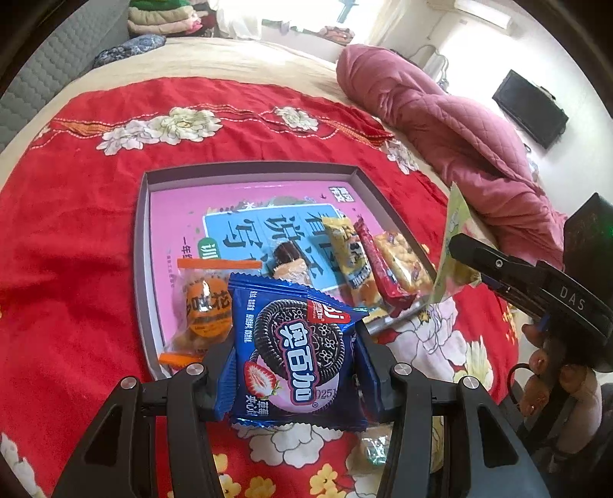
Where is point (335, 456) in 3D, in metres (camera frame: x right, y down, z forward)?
(0.027, 0.157, 0.143)

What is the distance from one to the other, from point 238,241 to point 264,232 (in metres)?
0.031

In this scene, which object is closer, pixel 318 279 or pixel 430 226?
pixel 318 279

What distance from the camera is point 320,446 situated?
147mm

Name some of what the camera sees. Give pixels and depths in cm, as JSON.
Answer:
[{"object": "pink quilt", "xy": [441, 126], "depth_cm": 55.2}, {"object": "red bar", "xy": [377, 264], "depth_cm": 23.1}, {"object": "orange pastry packet", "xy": [203, 307], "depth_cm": 14.9}, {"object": "small wrapped sweet", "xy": [374, 450], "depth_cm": 13.4}, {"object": "blue Oreo packet", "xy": [295, 353], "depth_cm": 9.0}, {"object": "grey box", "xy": [141, 245], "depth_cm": 16.8}]

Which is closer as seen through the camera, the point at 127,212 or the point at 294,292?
the point at 294,292

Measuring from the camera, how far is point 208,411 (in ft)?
0.204

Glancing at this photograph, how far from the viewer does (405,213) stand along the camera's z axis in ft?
1.143

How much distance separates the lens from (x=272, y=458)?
0.130m

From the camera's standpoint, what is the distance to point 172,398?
0.059 m

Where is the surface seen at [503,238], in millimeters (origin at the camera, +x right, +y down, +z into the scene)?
(584, -70, 499)

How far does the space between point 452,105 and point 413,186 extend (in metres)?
0.374

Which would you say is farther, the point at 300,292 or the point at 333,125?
the point at 333,125

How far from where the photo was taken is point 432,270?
26.3 cm

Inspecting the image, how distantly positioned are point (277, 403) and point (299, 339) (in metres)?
0.029

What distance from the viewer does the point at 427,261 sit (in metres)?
0.266

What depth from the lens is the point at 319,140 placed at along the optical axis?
390 mm

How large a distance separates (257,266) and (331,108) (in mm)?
475
